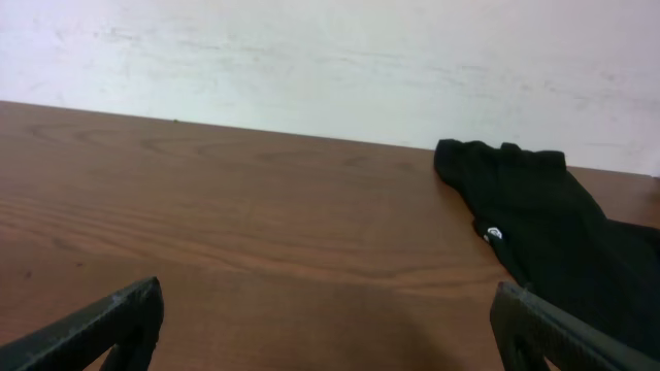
[request] Tell me the distance from the viewpoint to the black garment at [575, 256]. I need it in centimeters.
[reply] 35.6
[request] Should the end effector go left or right so it's aligned with the black garment at [575, 256]?
[reply] right
